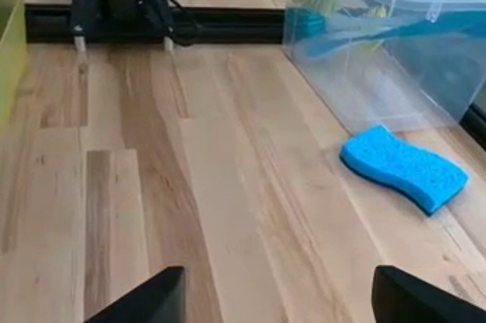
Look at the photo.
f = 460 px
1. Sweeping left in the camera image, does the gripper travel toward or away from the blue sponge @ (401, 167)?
away from
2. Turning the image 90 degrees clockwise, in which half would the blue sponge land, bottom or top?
bottom
